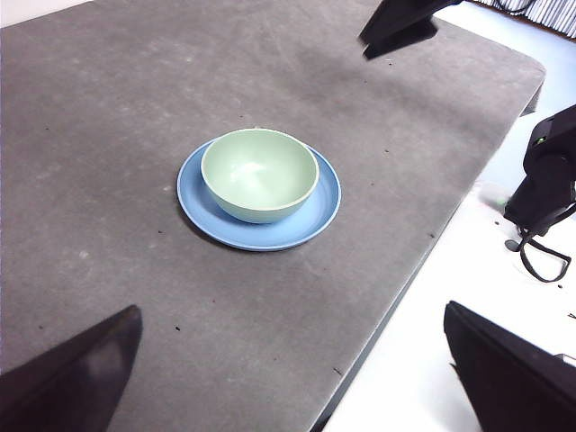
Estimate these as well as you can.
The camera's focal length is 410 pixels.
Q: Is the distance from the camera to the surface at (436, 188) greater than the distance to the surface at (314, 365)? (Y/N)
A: Y
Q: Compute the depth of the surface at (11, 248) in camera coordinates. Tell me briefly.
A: Its depth is about 0.433 meters.
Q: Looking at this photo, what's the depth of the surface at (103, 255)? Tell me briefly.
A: Close to 0.441 meters.
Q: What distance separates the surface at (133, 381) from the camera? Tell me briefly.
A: That's 0.364 meters.
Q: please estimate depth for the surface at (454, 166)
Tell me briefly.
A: 0.616 meters, roughly.
